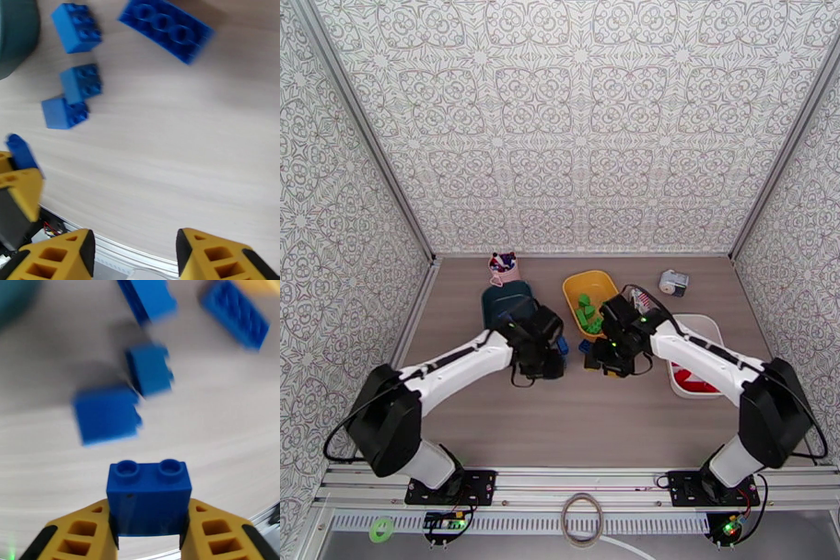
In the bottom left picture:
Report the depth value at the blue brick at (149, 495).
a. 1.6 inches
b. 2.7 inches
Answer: b
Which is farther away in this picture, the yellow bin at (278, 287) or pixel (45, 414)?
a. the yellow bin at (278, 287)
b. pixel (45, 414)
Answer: b
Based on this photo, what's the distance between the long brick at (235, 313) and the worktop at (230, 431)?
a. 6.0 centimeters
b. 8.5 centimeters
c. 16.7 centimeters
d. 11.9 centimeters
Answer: d
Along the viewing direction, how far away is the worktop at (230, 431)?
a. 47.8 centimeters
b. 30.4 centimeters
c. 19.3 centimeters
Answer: c
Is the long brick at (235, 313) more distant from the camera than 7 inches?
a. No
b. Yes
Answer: a
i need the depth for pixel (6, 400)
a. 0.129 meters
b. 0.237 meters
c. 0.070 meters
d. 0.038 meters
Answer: a
